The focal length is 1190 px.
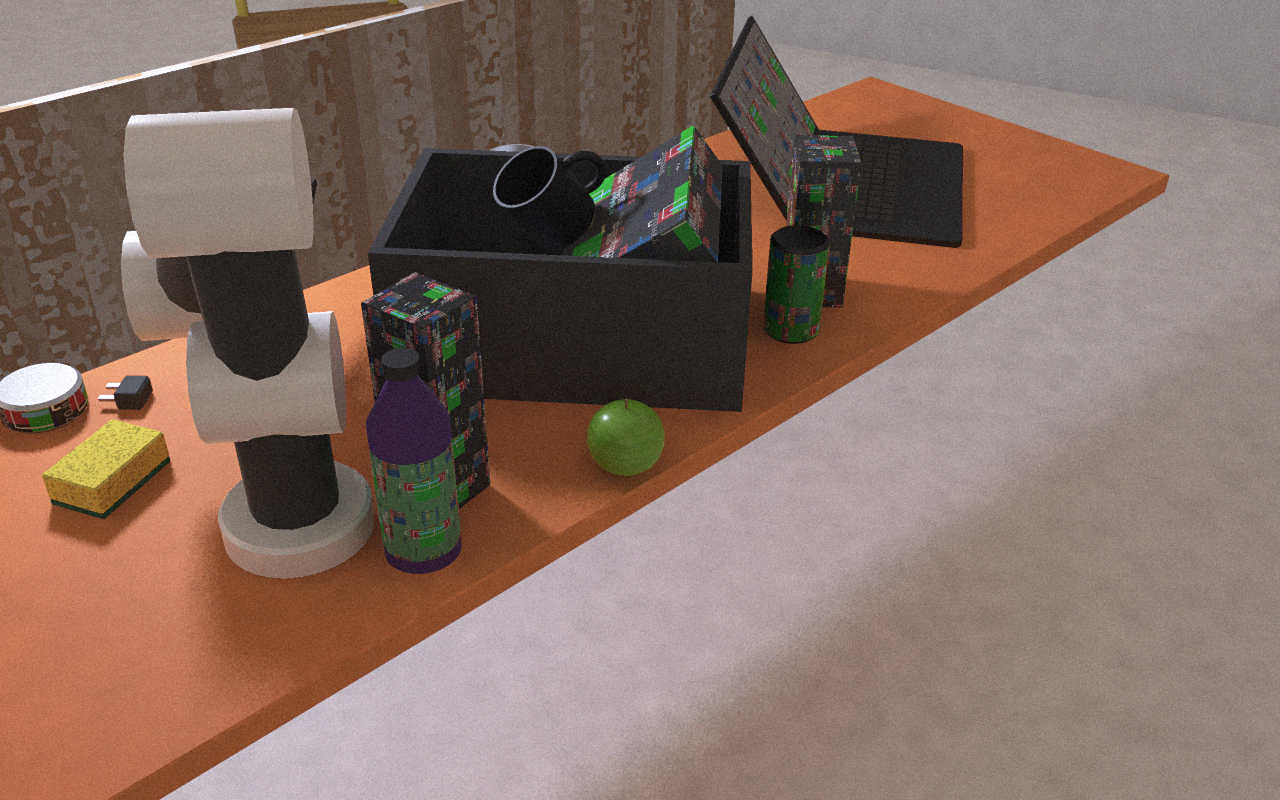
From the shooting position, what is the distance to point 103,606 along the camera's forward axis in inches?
39.81

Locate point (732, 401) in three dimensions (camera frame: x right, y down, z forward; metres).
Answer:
(0.097, 0.002, 1.250)

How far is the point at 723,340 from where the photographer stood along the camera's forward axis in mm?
1207

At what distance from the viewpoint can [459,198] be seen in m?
1.410

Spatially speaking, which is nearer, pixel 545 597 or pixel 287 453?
pixel 287 453

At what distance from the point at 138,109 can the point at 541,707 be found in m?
1.012

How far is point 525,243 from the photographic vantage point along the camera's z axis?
56.62 inches

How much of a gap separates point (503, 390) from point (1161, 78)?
326.6cm

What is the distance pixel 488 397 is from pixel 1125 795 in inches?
42.98

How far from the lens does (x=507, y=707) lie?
1.789 meters

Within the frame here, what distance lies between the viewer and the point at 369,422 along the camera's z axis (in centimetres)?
98.2

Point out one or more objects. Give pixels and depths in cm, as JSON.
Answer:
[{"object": "bottle", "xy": [413, 469], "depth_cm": 98.2}, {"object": "can", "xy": [42, 398], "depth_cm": 119.9}]

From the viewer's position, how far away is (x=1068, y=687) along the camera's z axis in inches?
72.27

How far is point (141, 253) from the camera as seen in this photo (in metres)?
1.060

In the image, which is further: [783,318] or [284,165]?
[783,318]

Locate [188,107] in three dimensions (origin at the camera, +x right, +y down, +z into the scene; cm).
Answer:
(-61.0, -39.5, 160.9)

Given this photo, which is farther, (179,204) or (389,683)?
(389,683)

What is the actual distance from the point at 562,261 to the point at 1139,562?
1.371 metres
